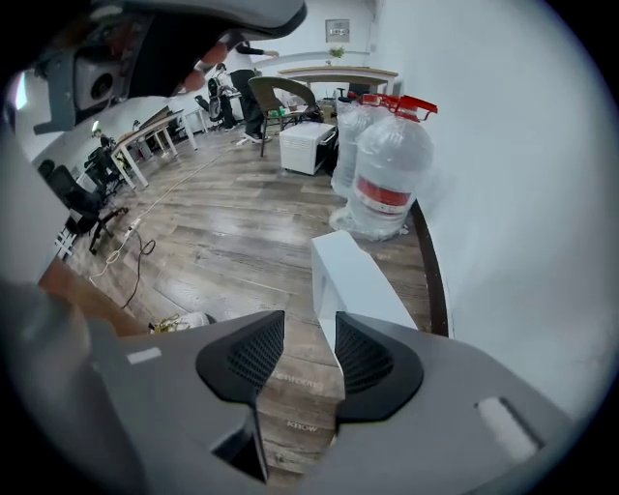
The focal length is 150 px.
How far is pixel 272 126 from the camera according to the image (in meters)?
2.105

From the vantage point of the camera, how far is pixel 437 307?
381 mm

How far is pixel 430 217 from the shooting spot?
0.519 m

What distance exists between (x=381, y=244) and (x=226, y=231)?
0.732 metres

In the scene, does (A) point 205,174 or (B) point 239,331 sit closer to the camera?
(B) point 239,331

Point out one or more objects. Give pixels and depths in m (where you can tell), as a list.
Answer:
- white box (307, 146): 0.780 m
- door (350, 276)

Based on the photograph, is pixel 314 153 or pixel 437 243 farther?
pixel 314 153

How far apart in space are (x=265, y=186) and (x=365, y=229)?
0.686 meters

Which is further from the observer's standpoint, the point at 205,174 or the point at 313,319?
the point at 205,174

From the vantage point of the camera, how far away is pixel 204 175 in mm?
1122

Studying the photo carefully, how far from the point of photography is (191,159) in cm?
156.6

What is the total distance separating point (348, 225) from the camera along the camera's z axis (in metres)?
0.621

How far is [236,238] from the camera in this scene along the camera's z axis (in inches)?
25.39

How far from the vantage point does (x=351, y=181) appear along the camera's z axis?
26.93 inches

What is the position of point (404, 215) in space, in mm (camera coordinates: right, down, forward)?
(380, -108, 513)

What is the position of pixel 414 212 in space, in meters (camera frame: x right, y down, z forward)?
(0.551, -0.157, 0.656)

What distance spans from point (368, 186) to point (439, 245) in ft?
1.176

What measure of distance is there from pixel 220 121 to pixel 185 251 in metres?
4.297
